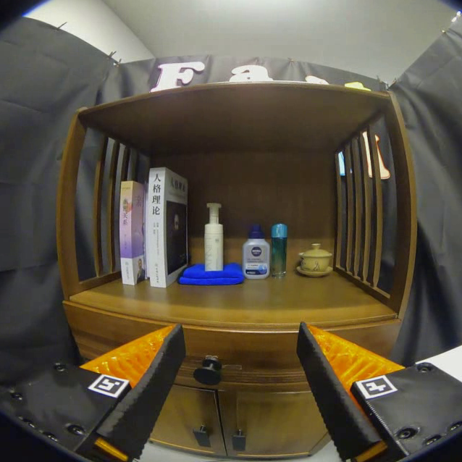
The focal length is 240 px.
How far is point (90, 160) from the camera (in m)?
0.83
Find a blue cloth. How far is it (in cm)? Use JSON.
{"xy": [195, 276], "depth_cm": 47.8}
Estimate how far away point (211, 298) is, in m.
0.40
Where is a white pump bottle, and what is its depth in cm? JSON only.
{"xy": [214, 229], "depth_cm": 54.0}
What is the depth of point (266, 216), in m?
0.64
